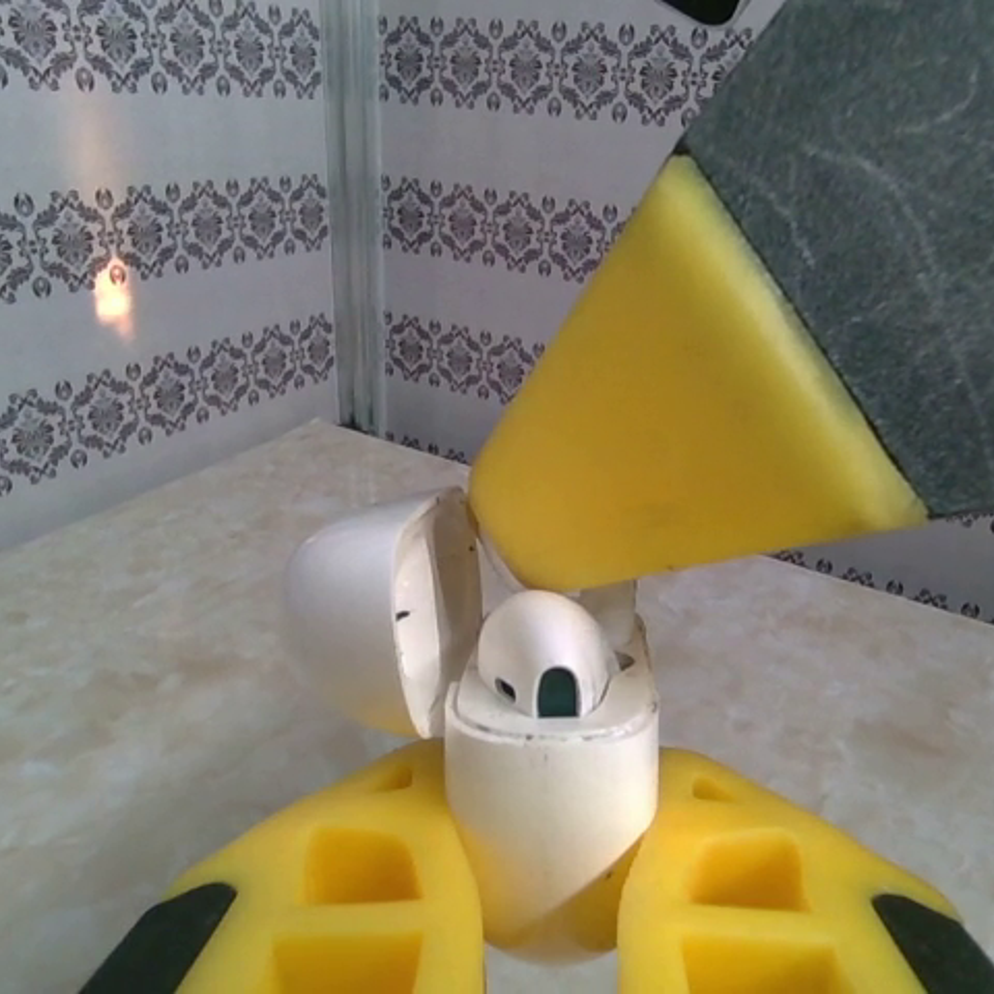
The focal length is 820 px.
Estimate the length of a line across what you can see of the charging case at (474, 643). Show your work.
Real size ≈ 3.9 cm
Endpoints: (377, 506), (627, 857)
Size in the image = √((627 - 377)² + (857 - 506)²) = 431 px
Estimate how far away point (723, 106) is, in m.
0.06
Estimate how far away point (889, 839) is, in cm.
40.4
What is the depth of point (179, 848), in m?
0.37
